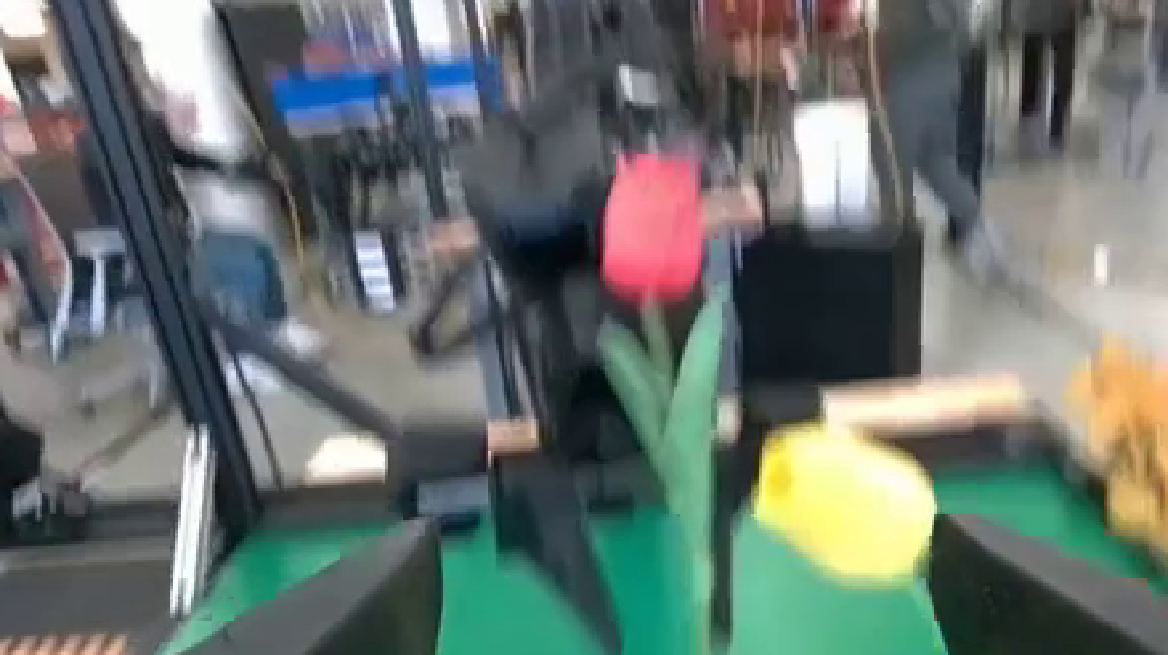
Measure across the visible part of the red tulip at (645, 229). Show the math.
Physical span ≈ 3.6 cm
Endpoints: (603, 229), (702, 229)
Apparent span = 702 − 603 = 99 px
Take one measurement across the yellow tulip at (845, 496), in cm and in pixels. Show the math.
Physical span ≈ 3.6 cm
Endpoints: (829, 573), (858, 436)
Apparent span = √((858 − 829)² + (573 − 436)²) = 140 px
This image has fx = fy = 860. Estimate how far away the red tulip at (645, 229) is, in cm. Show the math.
Distance = focal length × physical span ÷ apparent span = 860 × 3.6 ÷ 99 = 31.3 cm
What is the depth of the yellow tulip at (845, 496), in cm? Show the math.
Distance = focal length × physical span ÷ apparent span = 860 × 3.6 ÷ 140 = 22.1 cm
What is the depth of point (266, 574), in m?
0.76
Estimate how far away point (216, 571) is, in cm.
76.8
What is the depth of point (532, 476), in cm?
35.7
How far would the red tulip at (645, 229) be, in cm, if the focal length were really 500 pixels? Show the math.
Distance = focal length × physical span ÷ apparent span = 500 × 3.6 ÷ 99 = 18.2 cm
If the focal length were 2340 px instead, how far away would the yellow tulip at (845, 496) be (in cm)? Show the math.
Distance = focal length × physical span ÷ apparent span = 2340 × 3.6 ÷ 140 = 60.2 cm
